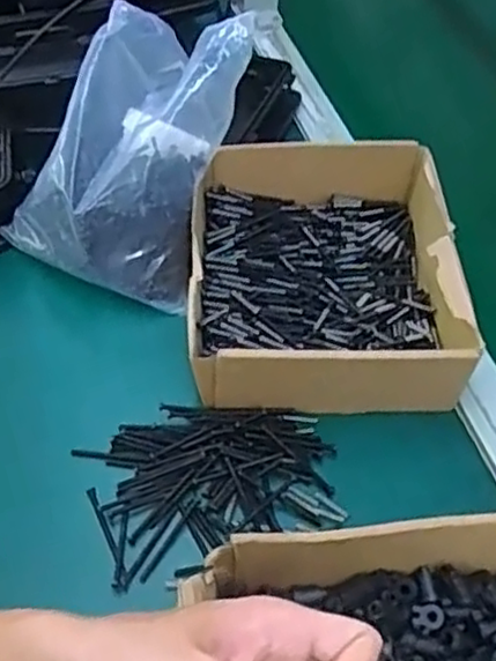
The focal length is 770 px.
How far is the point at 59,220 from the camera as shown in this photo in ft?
1.896

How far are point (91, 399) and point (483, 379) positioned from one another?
0.924 ft

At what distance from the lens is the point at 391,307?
58.7 centimetres

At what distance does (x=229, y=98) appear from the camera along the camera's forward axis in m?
0.589

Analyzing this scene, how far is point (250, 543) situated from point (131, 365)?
7.57 inches

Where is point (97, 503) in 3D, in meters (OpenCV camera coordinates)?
(-0.099, 0.112, 0.490)

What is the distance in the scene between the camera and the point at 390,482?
0.518 meters

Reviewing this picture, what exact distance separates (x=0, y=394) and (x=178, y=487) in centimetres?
15.1

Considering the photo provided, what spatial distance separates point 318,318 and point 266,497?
0.144 meters

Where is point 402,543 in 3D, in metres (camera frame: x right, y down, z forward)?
(0.083, 0.117, 0.428)

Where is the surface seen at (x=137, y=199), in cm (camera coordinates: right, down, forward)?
(-8.3, -9.6, 56.1)

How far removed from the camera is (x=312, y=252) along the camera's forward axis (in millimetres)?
616

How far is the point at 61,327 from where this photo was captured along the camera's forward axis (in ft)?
1.908

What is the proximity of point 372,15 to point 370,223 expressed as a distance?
0.748 metres

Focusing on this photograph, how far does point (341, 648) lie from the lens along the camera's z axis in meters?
0.305

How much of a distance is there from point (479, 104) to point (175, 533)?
87.2 centimetres

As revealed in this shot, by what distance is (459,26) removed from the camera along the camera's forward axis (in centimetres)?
113.7

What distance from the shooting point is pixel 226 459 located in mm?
505
